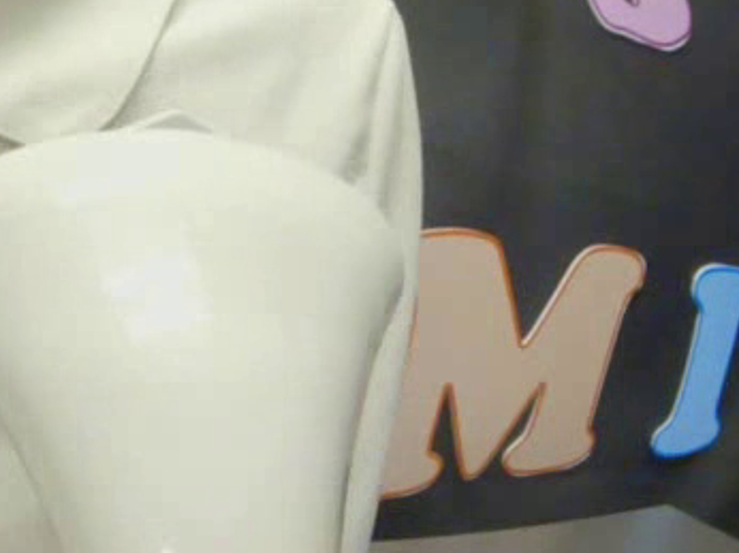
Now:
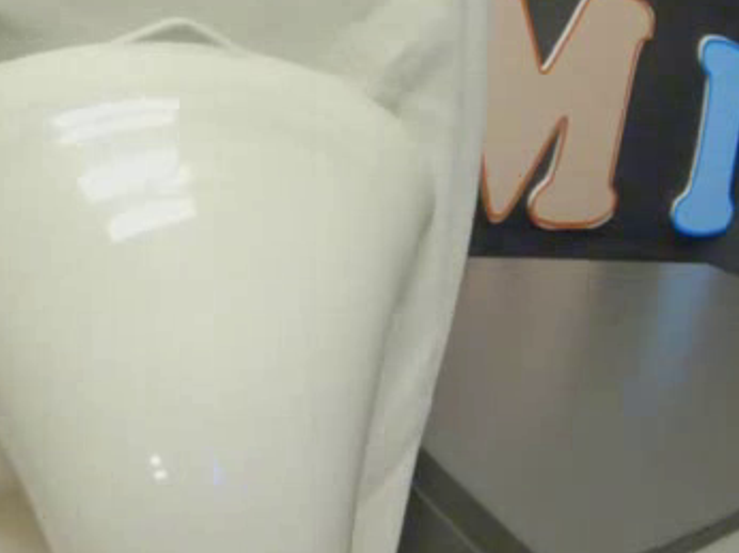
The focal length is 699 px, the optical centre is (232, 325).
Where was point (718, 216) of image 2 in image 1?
[702, 436]
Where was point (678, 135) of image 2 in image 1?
[664, 370]
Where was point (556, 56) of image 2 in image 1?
[538, 329]
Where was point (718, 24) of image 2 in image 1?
[717, 248]
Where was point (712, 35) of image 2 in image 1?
[708, 264]
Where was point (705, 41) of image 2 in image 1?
[701, 273]
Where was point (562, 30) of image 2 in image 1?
[547, 301]
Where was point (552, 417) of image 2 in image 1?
out of view
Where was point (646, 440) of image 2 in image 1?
out of view
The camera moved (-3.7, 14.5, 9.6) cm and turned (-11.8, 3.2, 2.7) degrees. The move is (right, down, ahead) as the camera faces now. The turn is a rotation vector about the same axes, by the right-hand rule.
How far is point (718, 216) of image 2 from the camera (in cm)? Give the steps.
Match in image 1: (702, 436)
Lens distortion: too large to triangulate
Depth by eye: about 77.9 cm
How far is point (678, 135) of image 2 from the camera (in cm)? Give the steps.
Match in image 1: (664, 370)
Lens distortion: too large to triangulate
Depth by eye: about 69.5 cm
